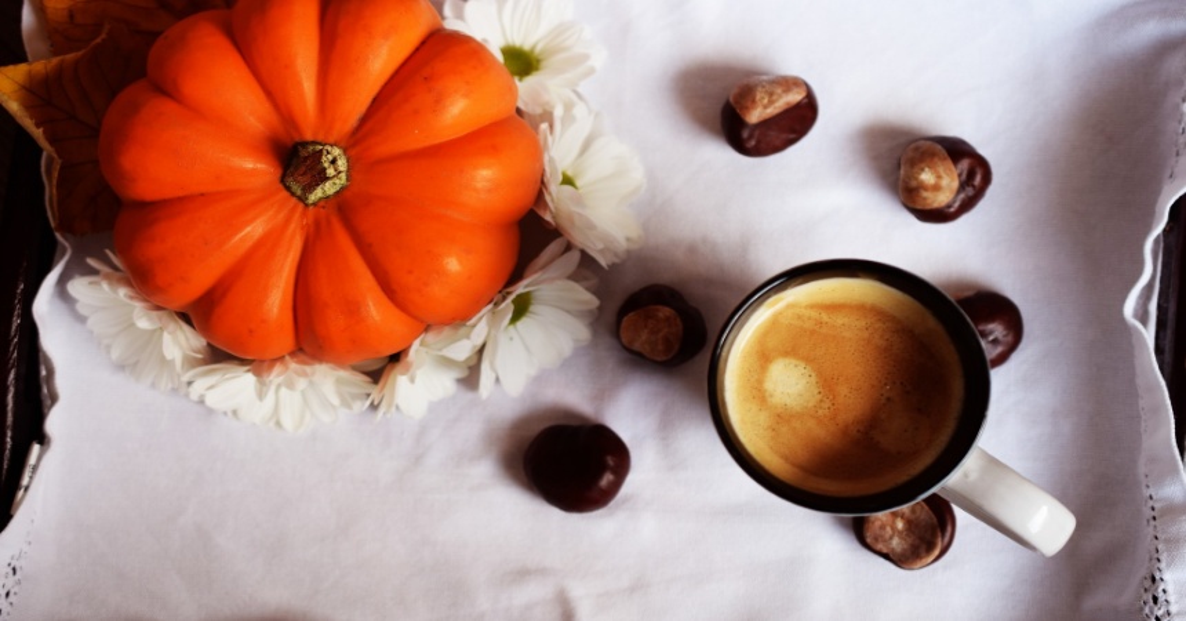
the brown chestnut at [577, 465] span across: 1.3 inches
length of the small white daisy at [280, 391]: 2.1 inches
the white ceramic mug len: 4.3 inches
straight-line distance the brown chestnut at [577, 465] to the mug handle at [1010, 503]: 4.9 inches
